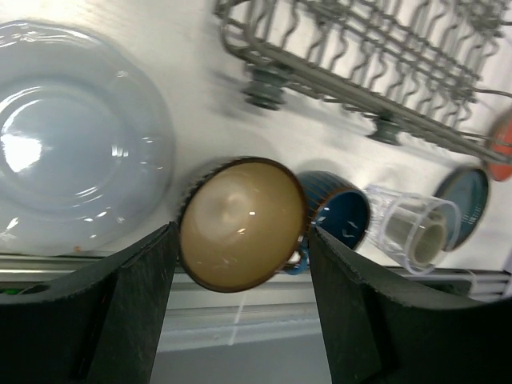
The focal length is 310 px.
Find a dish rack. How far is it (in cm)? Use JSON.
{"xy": [401, 63], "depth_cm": 33.7}
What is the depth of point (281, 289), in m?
0.364
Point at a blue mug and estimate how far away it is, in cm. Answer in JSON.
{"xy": [338, 207], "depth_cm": 34.0}
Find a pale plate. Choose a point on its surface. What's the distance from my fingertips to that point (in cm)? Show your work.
Where the fingertips would meet: at (242, 231), depth ≈ 14.9 cm
Pale plate: at (86, 140), depth ≈ 21.5 cm
Ahead = object depth - fingertip depth = 21.5 - 14.9 = 6.6 cm
Right of the fingertips ≈ -11.1 cm
Down from the fingertips ≈ -5.5 cm
Total distance = sqrt(ahead^2 + right^2 + down^2) = sqrt(6.6^2 + (-11.1)^2 + (-5.5)^2) = 14.0 cm
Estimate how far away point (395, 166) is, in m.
0.393
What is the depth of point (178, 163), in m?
0.261
